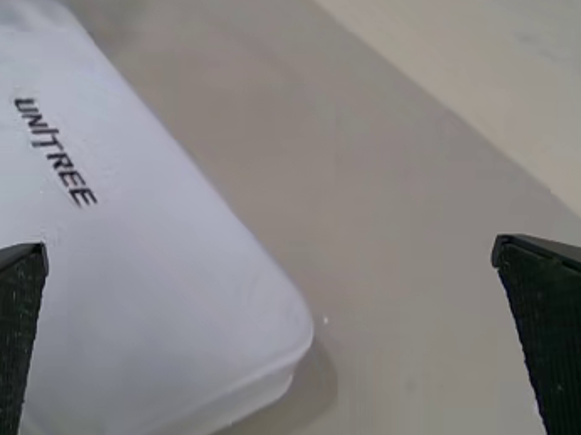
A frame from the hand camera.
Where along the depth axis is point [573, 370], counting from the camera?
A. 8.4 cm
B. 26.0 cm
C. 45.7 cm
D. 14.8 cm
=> A. 8.4 cm
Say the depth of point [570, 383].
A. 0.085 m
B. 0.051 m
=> A. 0.085 m
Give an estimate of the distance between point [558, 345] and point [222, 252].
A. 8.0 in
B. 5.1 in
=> B. 5.1 in
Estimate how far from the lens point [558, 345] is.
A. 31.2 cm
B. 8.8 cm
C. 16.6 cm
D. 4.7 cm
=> B. 8.8 cm
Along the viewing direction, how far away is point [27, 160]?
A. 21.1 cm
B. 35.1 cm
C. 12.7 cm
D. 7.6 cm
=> A. 21.1 cm
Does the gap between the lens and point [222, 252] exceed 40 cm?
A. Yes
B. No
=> B. No
